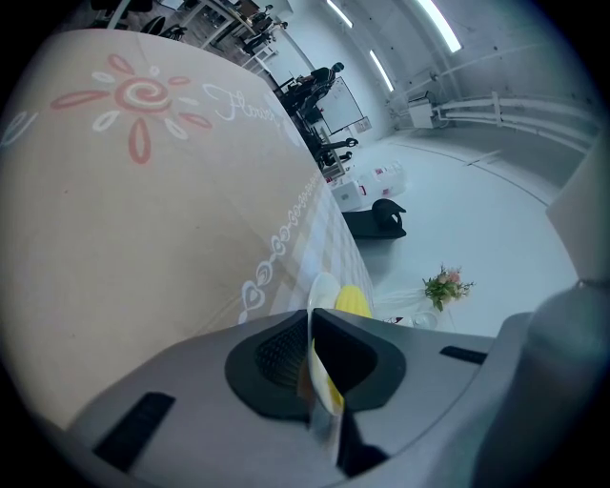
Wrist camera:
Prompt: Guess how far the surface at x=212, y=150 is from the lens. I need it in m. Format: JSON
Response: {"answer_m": 0.09}

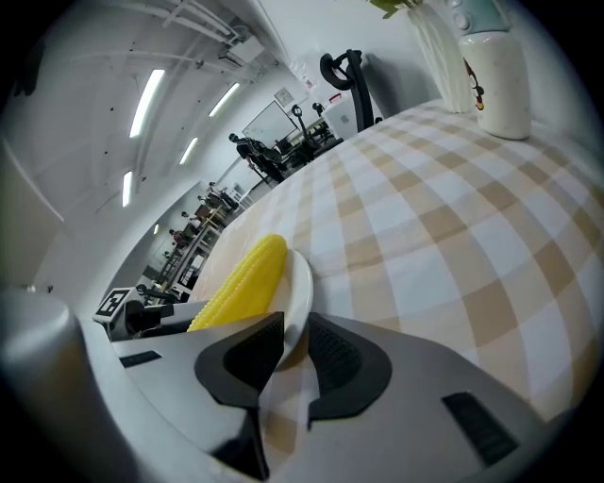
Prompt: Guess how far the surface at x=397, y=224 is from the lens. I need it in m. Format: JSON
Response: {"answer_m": 0.10}

